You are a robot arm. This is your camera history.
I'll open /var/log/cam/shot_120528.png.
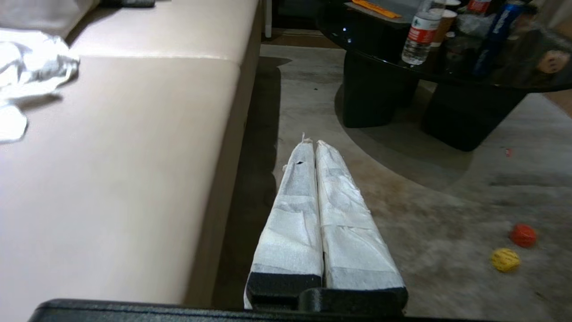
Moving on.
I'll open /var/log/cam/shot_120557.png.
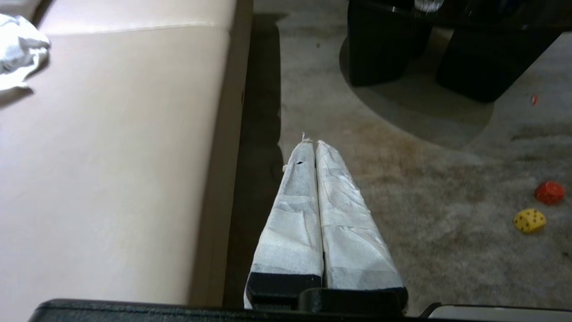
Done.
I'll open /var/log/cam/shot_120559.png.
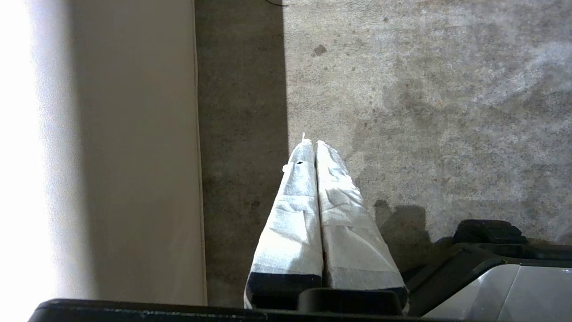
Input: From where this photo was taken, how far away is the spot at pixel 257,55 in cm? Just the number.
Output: 57.1
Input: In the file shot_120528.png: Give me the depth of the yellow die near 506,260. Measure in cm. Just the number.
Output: 81.3
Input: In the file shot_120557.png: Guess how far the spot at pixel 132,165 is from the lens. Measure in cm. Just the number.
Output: 41.0
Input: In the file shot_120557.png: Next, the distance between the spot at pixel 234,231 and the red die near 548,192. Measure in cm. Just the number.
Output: 90.3
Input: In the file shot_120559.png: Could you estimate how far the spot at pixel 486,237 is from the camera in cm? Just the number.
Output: 49.8
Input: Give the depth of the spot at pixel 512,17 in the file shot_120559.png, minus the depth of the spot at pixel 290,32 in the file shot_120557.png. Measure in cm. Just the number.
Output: -97.0
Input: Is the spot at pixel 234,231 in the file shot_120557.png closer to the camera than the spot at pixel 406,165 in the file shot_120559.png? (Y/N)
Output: N
